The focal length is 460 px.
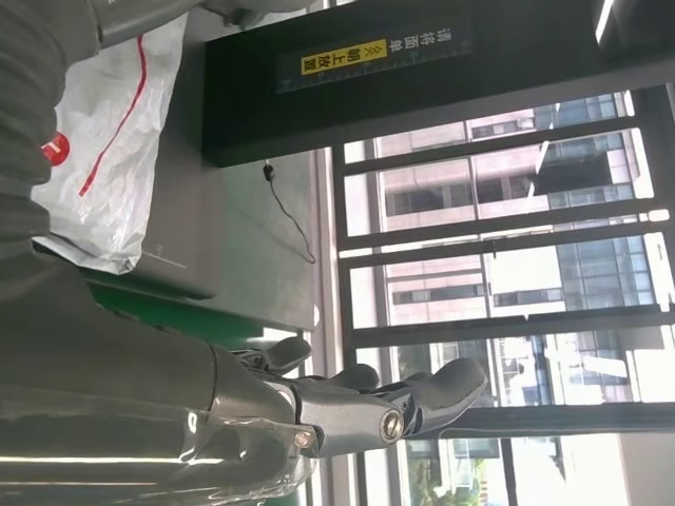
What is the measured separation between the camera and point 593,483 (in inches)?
92.38

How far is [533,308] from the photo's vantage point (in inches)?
104.29

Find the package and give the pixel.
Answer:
(109, 138)

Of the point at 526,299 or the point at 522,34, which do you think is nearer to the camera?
the point at 522,34

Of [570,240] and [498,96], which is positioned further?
[570,240]

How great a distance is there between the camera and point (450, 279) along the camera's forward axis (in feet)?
9.510

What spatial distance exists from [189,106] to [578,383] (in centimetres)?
264.7

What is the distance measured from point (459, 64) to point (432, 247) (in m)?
2.605

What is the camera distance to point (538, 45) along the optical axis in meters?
0.413

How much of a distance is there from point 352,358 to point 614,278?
167.8cm

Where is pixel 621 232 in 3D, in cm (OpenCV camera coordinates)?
(163.9, -11.9, 252.4)

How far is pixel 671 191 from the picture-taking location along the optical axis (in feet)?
8.047

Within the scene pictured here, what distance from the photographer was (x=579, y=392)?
2.458 metres

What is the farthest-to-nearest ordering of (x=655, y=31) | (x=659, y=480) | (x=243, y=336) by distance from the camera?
(x=659, y=480) > (x=243, y=336) > (x=655, y=31)

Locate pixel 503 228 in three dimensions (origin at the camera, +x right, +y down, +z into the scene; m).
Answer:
(1.052, -0.157, 2.824)

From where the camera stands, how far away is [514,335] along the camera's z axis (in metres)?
2.664

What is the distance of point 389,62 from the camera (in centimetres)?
45.9

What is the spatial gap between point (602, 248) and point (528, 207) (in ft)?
1.600
